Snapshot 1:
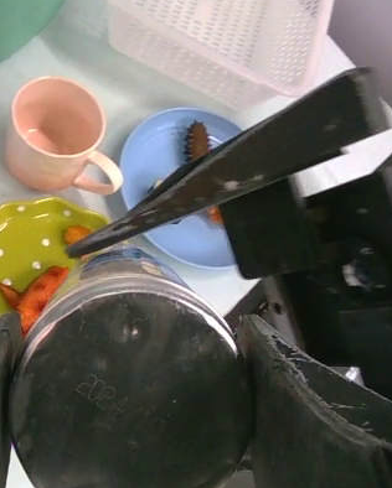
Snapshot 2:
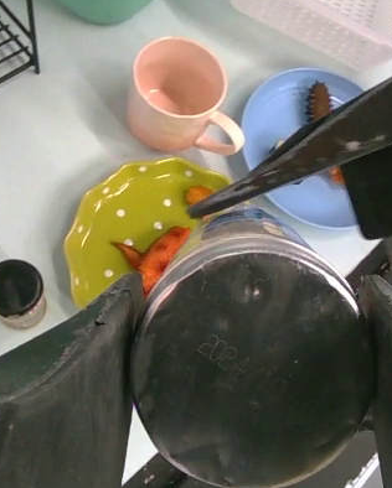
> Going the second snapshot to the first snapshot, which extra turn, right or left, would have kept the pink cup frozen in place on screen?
left
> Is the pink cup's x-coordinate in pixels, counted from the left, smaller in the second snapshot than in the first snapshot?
no
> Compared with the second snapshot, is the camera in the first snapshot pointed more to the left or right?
right
